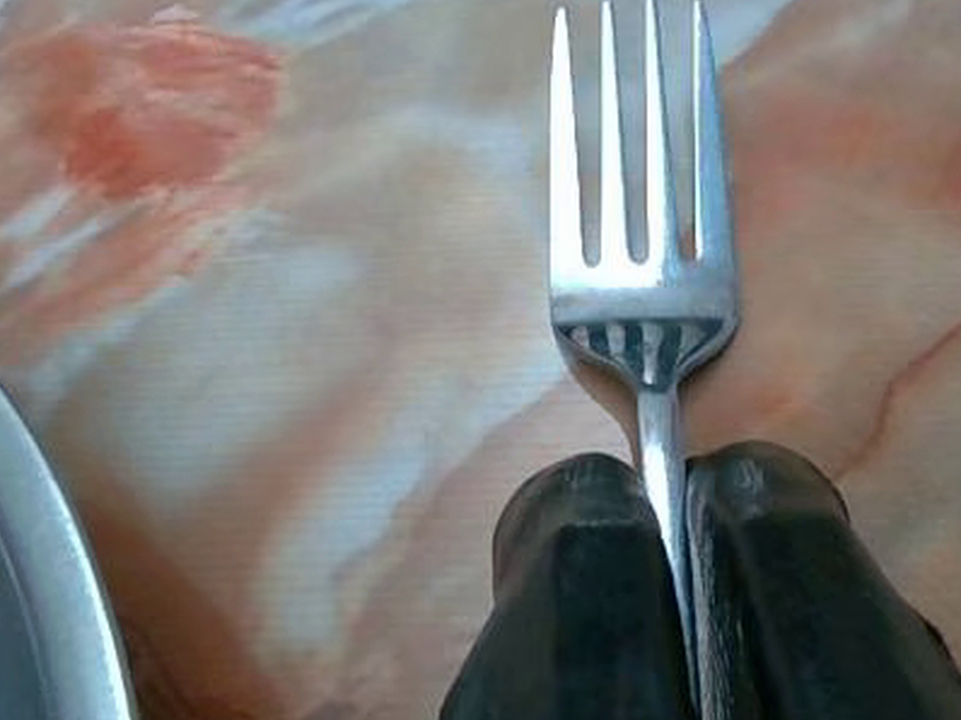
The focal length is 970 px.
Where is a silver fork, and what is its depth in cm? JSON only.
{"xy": [648, 317], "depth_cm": 12.2}
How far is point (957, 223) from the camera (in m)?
0.126
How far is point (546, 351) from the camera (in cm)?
12.1
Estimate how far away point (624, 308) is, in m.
0.123
